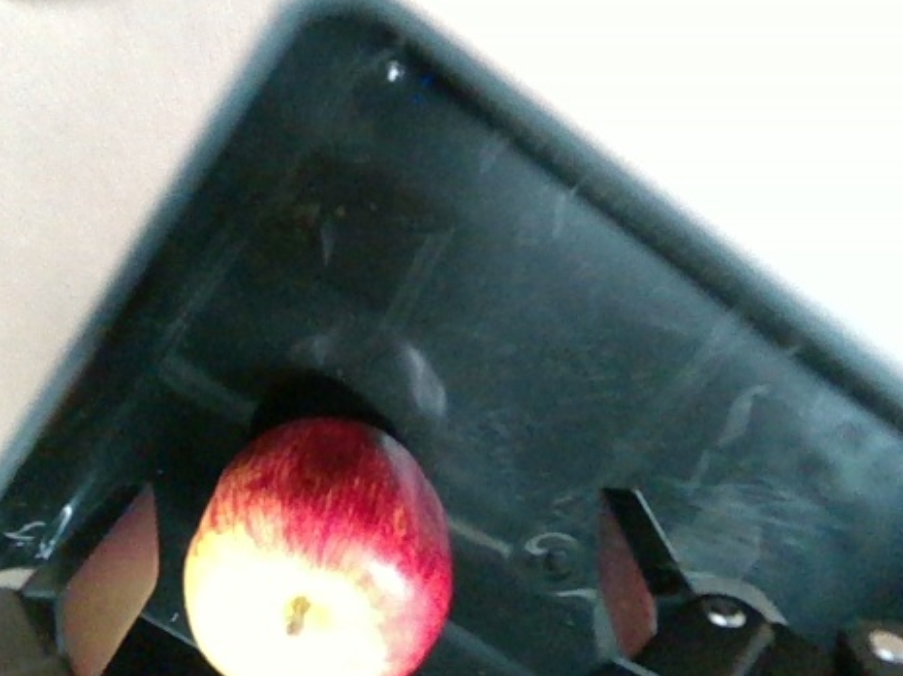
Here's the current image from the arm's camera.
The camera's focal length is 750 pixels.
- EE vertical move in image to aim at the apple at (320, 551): Down.
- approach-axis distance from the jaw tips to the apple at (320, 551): 2 centimeters.
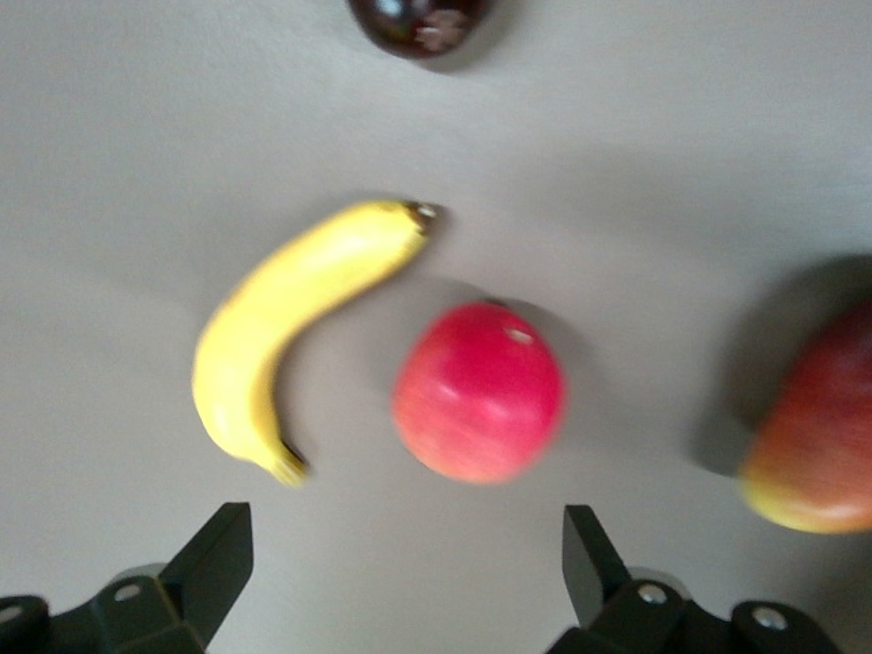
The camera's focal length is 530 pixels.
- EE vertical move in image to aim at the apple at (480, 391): Up.
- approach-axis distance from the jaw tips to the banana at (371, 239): 8 centimeters.
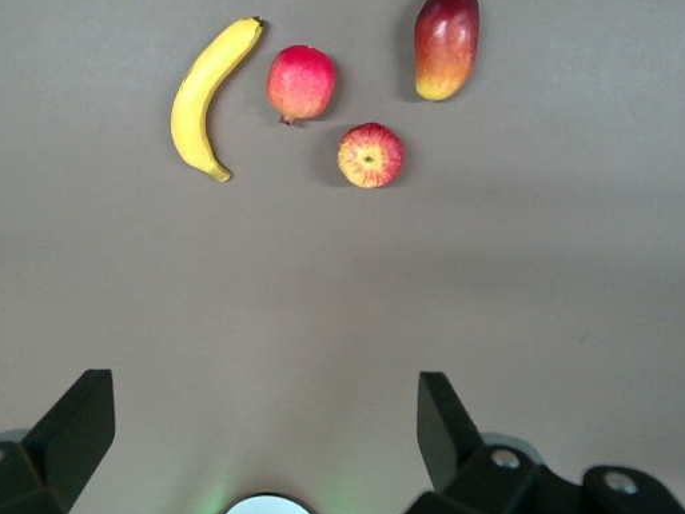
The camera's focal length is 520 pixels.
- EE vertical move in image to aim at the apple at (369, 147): Up.
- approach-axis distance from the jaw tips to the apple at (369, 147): 40 centimeters.
